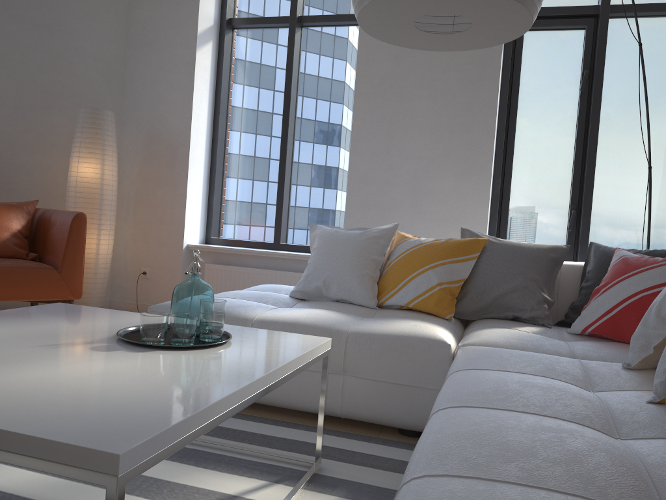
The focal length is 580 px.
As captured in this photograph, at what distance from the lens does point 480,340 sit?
2188mm

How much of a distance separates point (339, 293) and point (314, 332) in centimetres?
60

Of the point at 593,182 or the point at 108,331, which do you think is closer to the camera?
the point at 108,331

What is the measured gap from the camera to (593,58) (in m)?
4.10

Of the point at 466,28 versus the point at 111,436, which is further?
the point at 466,28

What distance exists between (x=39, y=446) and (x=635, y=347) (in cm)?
167

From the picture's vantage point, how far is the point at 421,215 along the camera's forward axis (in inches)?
158

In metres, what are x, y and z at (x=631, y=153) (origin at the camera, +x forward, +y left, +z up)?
(4.06, -2.10, 0.68)

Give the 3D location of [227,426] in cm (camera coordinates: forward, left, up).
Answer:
(223, 41, -68)

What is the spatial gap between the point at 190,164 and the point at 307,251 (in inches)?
45.2

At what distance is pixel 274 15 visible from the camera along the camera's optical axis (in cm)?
481

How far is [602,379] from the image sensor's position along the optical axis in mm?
1705

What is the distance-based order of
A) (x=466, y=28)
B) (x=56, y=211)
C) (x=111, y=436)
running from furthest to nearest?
(x=56, y=211)
(x=466, y=28)
(x=111, y=436)

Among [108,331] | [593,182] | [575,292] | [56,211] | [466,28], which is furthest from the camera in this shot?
[593,182]

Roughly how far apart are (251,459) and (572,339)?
56.3 inches

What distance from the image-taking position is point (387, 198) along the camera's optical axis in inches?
161

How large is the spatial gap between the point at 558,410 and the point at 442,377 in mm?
854

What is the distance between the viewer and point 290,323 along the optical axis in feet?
7.78

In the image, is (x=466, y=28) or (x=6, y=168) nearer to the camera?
(x=466, y=28)

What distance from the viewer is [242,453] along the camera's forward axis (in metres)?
1.97

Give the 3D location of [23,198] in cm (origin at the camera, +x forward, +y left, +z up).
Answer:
(441, 237, 39)

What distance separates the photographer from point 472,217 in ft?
12.8

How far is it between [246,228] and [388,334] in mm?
2853
